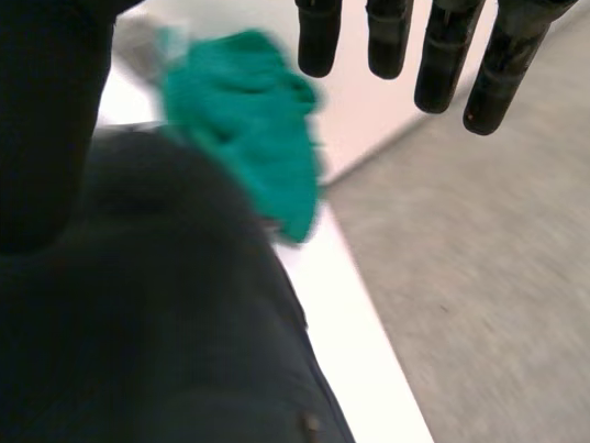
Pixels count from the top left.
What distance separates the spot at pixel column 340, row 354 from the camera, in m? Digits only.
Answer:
0.467
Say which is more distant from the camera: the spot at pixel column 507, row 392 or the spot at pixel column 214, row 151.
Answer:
spot at pixel column 507, row 392
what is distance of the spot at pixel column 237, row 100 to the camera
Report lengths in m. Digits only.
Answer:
0.474
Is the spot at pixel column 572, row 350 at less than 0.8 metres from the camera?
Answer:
yes
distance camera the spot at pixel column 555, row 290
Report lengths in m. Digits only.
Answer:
0.579
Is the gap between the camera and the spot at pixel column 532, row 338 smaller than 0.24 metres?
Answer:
no
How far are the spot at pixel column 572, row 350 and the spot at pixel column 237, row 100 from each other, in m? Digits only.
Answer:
0.513
